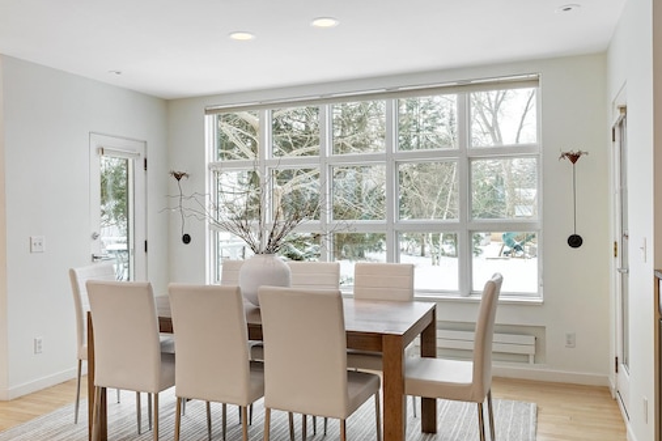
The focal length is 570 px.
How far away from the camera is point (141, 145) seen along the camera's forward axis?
5444mm

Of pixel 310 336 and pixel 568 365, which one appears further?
pixel 568 365

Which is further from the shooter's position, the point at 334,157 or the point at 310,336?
the point at 334,157

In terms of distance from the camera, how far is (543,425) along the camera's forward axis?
352cm

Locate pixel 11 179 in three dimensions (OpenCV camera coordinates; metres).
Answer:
(-2.34, -0.30, 4.07)

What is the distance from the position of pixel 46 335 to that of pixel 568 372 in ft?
13.4

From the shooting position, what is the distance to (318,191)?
5.29 m

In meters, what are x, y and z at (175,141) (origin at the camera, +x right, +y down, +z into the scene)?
(-1.59, -0.81, 5.77)

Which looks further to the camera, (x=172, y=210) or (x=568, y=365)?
(x=172, y=210)

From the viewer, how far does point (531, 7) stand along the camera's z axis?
3.35m

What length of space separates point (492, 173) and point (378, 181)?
3.21ft

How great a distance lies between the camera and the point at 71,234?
4612 millimetres

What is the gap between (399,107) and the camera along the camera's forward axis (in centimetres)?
502

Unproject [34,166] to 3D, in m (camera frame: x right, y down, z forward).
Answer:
(-2.28, -0.41, 4.29)

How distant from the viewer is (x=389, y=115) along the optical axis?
16.5 feet

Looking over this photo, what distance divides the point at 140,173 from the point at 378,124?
7.65 feet

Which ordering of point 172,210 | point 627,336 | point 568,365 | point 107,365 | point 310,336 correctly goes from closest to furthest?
point 310,336
point 107,365
point 627,336
point 568,365
point 172,210

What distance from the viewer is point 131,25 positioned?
11.5 ft

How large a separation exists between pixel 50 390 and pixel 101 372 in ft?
5.40

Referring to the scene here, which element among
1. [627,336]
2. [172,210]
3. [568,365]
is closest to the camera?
[627,336]

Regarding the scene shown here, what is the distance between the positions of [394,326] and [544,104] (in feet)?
8.62

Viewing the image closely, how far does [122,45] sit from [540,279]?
11.9ft

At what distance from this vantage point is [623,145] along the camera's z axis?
3704mm
